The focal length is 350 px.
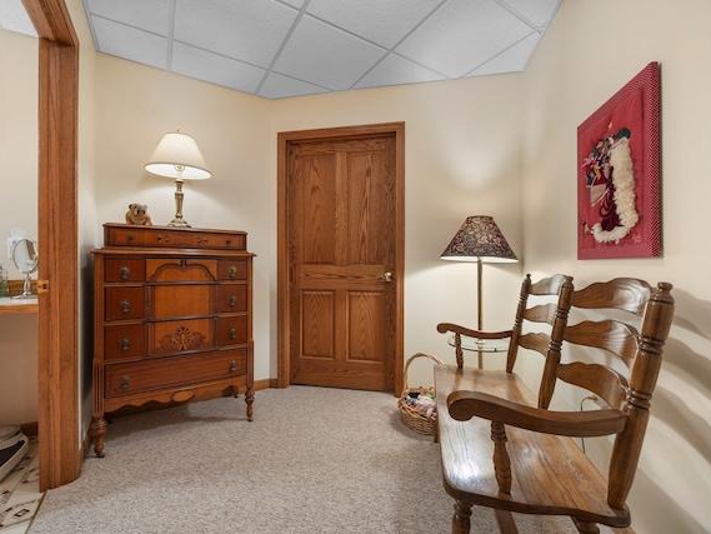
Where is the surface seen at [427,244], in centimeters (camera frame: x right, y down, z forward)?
(58, -18, 279)

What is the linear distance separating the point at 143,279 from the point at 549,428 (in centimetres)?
203

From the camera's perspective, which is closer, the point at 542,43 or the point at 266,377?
the point at 542,43

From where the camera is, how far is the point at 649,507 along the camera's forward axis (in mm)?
1157

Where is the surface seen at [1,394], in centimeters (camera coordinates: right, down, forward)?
(-212, 76, 208)

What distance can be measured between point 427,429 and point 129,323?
6.01 ft

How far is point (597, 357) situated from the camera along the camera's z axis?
1.49 metres

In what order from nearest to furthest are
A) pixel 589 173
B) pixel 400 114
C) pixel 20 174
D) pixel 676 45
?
pixel 676 45
pixel 589 173
pixel 20 174
pixel 400 114

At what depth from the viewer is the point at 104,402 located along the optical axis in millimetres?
1854

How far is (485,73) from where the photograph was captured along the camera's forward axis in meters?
2.63

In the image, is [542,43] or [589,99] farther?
[542,43]

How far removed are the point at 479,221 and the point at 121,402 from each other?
238 centimetres

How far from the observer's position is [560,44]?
1885 millimetres

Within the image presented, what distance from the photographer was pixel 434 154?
278 centimetres

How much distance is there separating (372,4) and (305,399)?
2656mm

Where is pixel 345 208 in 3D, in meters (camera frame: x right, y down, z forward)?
(-0.09, -0.50, 2.97)

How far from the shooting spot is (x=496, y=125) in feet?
8.78

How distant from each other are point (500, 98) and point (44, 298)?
3.12 meters

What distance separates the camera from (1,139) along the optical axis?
2047mm

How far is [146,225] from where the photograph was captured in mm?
2075

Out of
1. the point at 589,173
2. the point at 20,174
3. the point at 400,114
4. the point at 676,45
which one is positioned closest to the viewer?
the point at 676,45

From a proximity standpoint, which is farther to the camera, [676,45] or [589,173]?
[589,173]

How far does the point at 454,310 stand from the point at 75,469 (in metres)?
2.47
